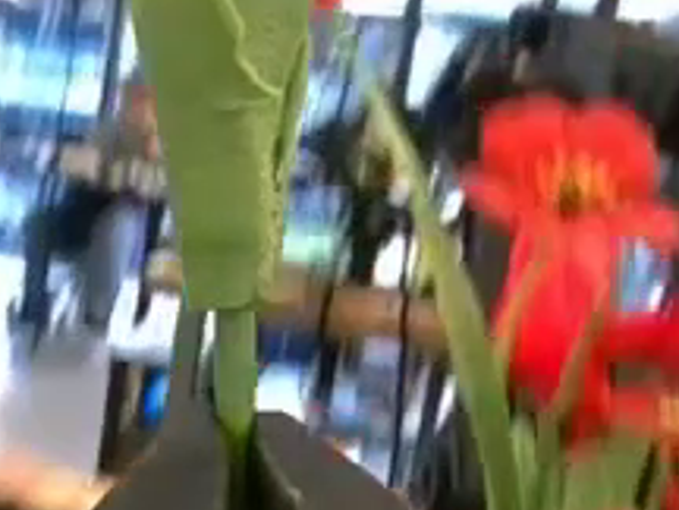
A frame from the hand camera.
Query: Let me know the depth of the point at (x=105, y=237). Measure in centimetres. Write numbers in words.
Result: Three hundred eighty centimetres
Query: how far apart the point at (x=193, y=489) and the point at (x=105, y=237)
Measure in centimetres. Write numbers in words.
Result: Three hundred eighty-two centimetres
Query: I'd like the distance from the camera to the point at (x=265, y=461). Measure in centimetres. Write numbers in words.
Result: Nine centimetres
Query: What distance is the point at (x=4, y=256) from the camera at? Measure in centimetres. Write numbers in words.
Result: Three hundred ninety-eight centimetres
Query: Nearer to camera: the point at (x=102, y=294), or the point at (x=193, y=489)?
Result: The point at (x=193, y=489)
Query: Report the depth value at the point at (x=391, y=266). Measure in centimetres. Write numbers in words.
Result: Two hundred fourteen centimetres
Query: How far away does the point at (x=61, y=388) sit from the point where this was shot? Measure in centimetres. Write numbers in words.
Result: Three hundred sixty-nine centimetres
